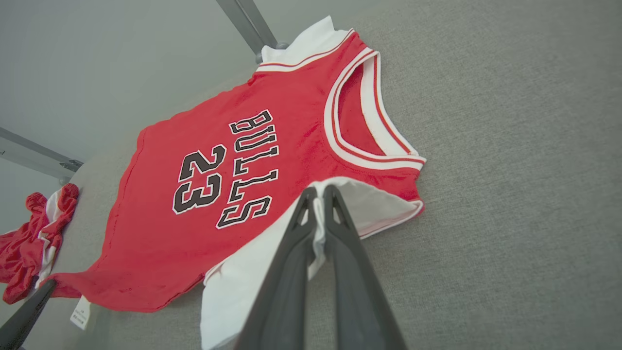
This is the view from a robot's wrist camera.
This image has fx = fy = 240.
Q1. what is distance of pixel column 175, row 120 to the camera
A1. 16.5 inches

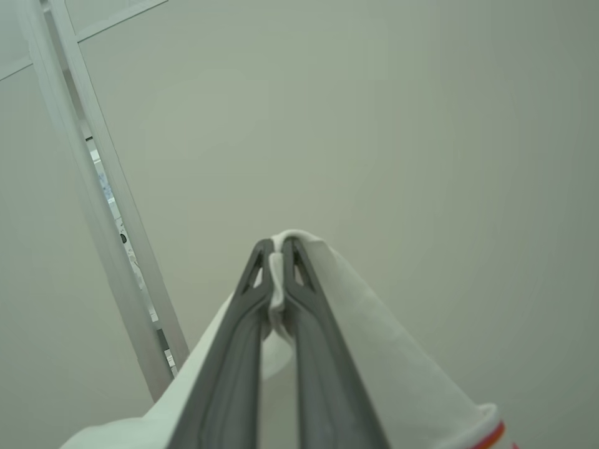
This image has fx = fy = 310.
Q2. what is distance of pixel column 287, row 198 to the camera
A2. 18.9 inches

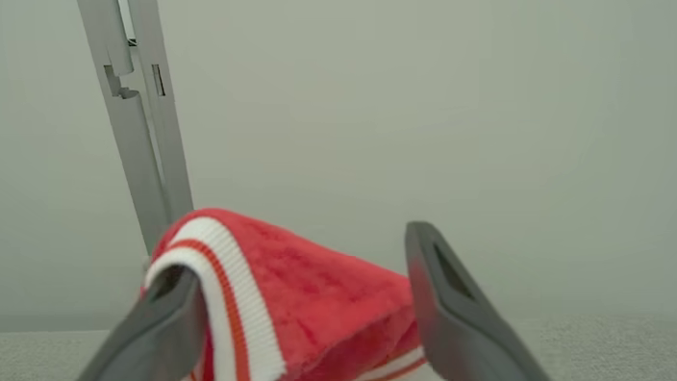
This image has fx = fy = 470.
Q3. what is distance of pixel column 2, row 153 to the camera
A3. 20.8 inches

